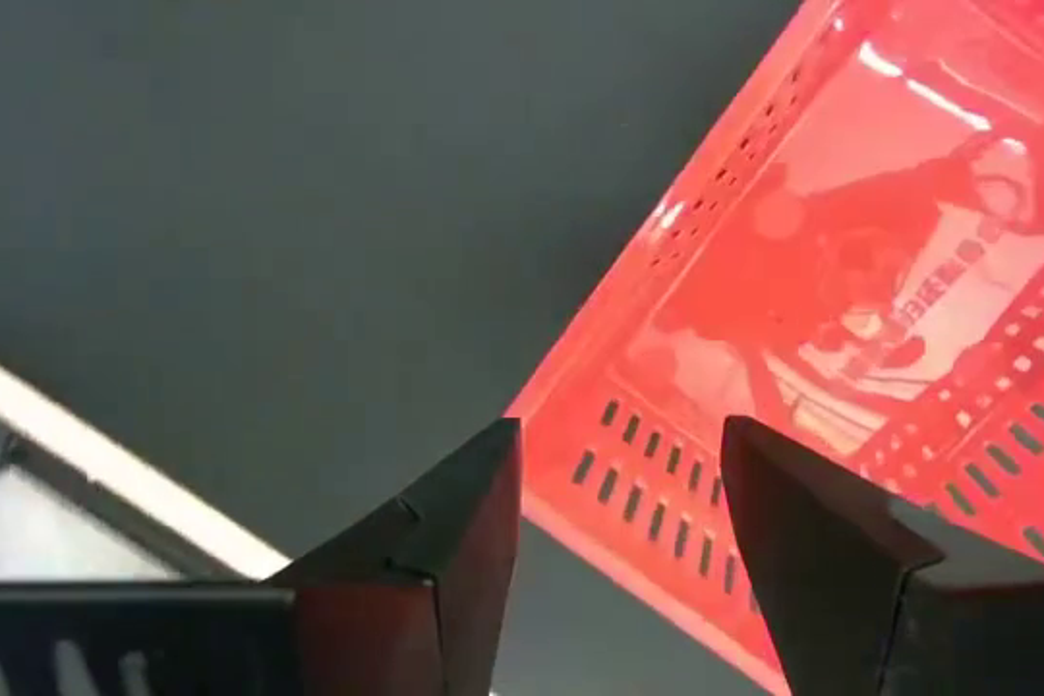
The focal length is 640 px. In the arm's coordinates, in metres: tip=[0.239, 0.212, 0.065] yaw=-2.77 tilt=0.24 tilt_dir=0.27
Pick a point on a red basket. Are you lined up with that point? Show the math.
Red basket: at (901, 281)
Where the gripper would land: (678, 329)
Error right in the picture ~ 0.056 m
Error up in the picture ~ 0.017 m
Picture right, in the arm's axes = (cos(yaw), sin(yaw)) = (cos(-2.77), sin(-2.77)) = (-0.932, -0.363)
Picture up, in the arm's axes = (-sin(yaw), cos(yaw)) = (0.363, -0.932)
Move = error right * picture right + error up * picture up = 0.056 * (-0.932, -0.363) + 0.017 * (0.363, -0.932) = (-0.046, -0.036) m
Target = tip + move = (0.239, 0.212) + (-0.046, -0.036) = (0.193, 0.176) m
Distance to move = sqrt((-0.046)**2 + (-0.036)**2) = 0.058 m
Lined up (within 0.02 m)? 0.058 >= 0.02, so no
